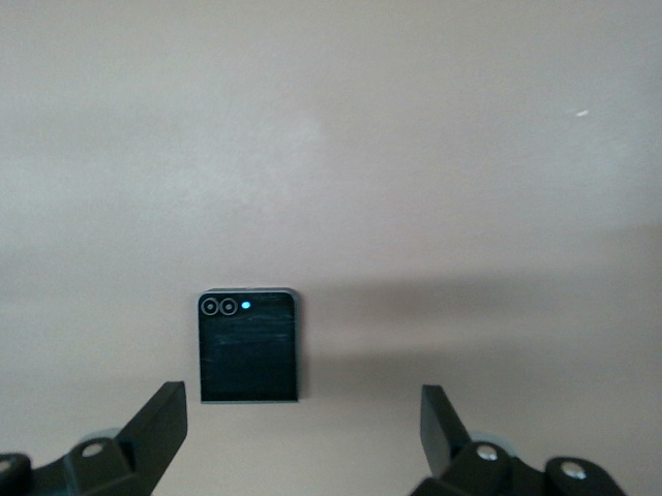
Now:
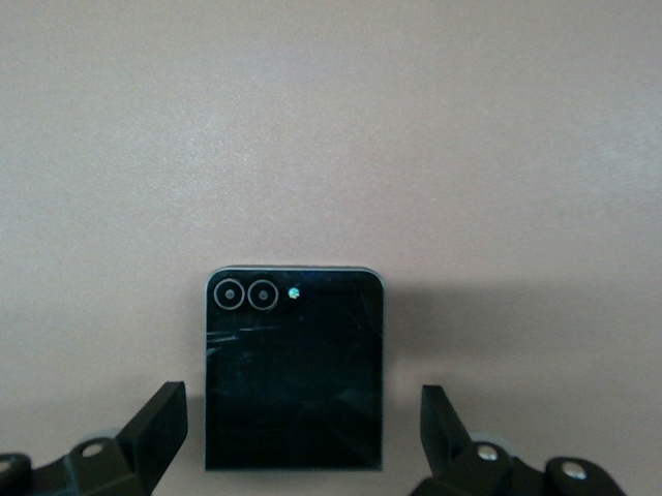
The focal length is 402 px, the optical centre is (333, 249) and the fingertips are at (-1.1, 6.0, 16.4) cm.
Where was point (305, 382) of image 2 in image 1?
[258, 354]
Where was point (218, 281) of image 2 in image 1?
[203, 300]
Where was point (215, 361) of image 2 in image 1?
[203, 343]
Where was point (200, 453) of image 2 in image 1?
[196, 395]
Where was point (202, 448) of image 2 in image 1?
[198, 392]
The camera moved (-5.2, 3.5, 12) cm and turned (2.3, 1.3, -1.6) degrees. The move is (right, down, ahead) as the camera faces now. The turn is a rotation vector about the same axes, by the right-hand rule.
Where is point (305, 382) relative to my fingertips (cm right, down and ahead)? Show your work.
Same point in image 1: (258, 354)
Lens distortion: small
With the camera's turn undone = (258, 354) rotated by (-2.3, -1.3, 1.6) degrees = (244, 370)
Disparity in x = 244 - 305 = -61 px
Pixels from centre = 244 - 333 = -89 px
Depth = (focal length × move right - pixels from centre × move ahead) / disparity = (402 × (-5.2) - (-89) × 12) / (-61) = (-2090.4 - (-1068)) / (-61) = -1022.4 / (-61) = 16.8 cm
Right of the camera = (x - centre x) × depth / focal length = (305 - 333) × 16.8 / 402 = -1.2 cm
Down from the camera = (y - centre y) × depth / focal length = (382 - 249) × 16.8 / 402 = 5.6 cm
Offset = (right, down, depth) - fingertips = (-1.2, 5.6, 16.8) - (-1.1, 6.0, 16.4) = (-0.1, -0.4, 0.4) cm
Is that point where the fingertips would close? yes
